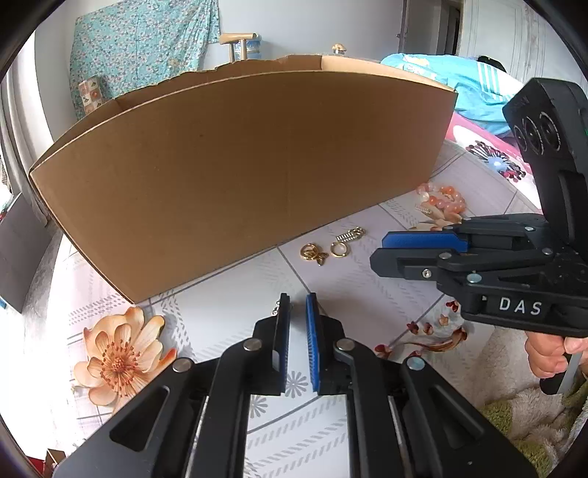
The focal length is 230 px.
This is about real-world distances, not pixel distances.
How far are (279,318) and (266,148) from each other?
77 mm

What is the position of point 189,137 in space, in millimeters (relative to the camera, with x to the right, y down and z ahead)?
(-41, -43, 73)

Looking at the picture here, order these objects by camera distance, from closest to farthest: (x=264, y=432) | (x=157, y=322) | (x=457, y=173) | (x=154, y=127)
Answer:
(x=154, y=127), (x=264, y=432), (x=157, y=322), (x=457, y=173)

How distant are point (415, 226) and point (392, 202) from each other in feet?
0.105

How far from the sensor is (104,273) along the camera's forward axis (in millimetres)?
93

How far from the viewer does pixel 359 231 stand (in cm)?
16.2

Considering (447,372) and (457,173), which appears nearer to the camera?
(447,372)

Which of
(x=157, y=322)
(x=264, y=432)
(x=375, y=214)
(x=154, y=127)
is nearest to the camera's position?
(x=154, y=127)

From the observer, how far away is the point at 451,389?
0.048 m

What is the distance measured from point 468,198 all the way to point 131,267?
1.009 feet

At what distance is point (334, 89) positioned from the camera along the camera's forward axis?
0.085 meters

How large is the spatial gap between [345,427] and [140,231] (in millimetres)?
139

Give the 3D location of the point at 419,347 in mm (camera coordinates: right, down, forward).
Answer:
(73, 58, 108)

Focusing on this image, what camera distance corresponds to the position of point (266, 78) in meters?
0.069

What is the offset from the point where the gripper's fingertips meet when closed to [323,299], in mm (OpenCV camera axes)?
(18, -4, 0)

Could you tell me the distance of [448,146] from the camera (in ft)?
0.812

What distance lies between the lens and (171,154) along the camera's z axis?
7.5 cm

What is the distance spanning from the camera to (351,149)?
0.121 meters

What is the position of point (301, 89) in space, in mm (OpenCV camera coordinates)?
(3, -67, 79)

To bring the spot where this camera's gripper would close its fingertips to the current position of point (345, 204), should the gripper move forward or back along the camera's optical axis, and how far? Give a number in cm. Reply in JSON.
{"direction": "forward", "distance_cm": 2.9}

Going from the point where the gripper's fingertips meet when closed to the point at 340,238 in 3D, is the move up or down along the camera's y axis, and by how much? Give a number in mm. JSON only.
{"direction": "up", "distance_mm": 42}

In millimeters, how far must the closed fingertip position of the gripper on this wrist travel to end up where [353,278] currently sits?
42

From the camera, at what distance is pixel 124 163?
0.065 metres

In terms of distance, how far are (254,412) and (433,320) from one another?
0.117 metres

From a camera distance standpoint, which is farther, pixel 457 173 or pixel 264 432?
pixel 457 173

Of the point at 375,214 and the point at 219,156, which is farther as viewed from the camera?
the point at 375,214

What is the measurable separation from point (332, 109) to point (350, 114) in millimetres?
13
